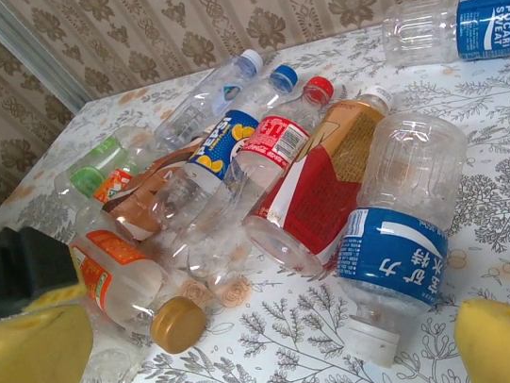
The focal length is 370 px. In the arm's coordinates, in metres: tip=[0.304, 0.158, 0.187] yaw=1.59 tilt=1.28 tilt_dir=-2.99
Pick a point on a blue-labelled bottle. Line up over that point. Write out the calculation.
Blue-labelled bottle: at (394, 244)
Spot straight below the gripper: below the image
Gap right in the image ≈ 0.030 m
Gap up in the image ≈ 0.085 m
Image right, in the arm's axes = (cos(yaw), sin(yaw)) = (cos(1.59), sin(1.59)) = (-0.019, 1.000)
Image up, in the arm's axes = (-sin(yaw), cos(yaw)) = (-1.000, -0.019)
Move = gap right × image right + gap up × image up = 0.030 × (-0.019, 1.000) + 0.085 × (-1.000, -0.019) = (-0.086, 0.028) m
New position = tip + move = (0.304, 0.158) + (-0.086, 0.028) = (0.218, 0.186) m
Distance to move = √((-0.086)² + 0.028²) = 0.090 m
Lined up before the move (within 0.02 m)? 0.090 ≥ 0.02, so no
